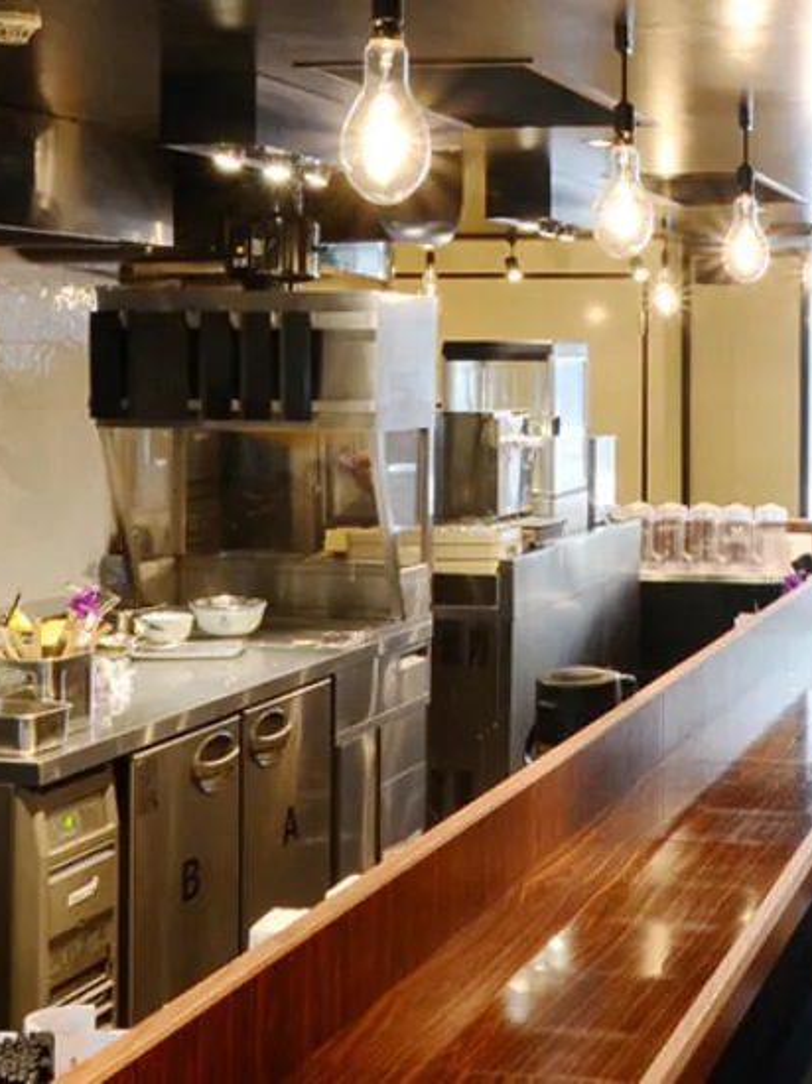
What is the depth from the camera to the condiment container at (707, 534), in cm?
1012.5
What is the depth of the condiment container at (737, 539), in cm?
998.4
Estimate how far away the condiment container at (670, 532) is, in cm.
1016.4
